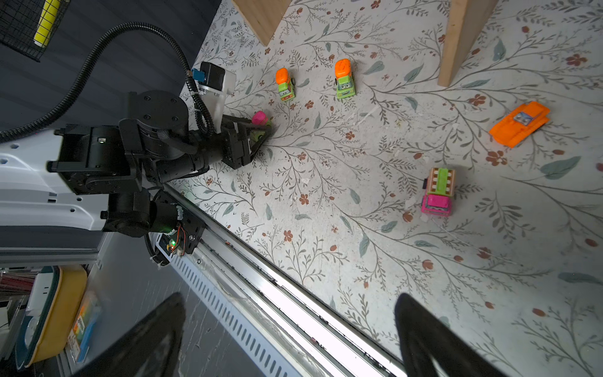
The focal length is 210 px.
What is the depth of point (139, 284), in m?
0.517
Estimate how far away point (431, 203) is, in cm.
24.6
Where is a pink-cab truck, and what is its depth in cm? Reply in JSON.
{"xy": [438, 185], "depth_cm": 24.2}
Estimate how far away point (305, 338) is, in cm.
30.3
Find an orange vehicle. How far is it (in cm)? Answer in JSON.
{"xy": [524, 121], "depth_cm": 22.3}
